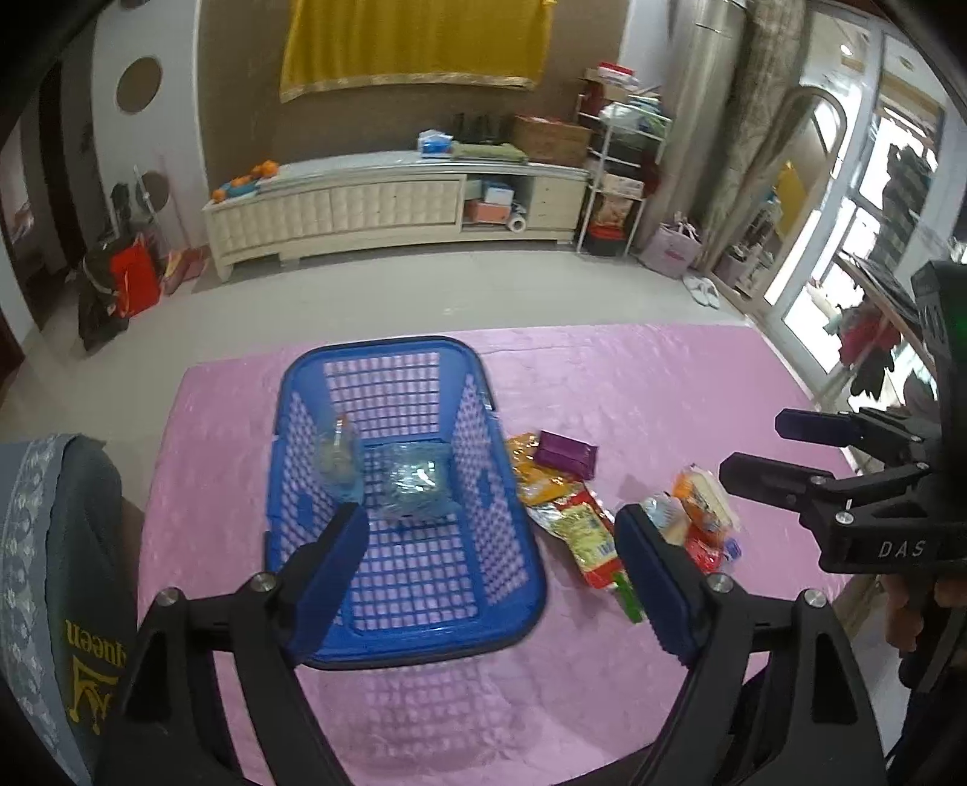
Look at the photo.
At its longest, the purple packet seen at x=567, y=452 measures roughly 7.1 cm.
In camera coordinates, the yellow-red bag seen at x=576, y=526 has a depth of 34.2 cm.
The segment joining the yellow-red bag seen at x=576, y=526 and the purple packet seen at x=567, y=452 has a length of 8.4 cm.
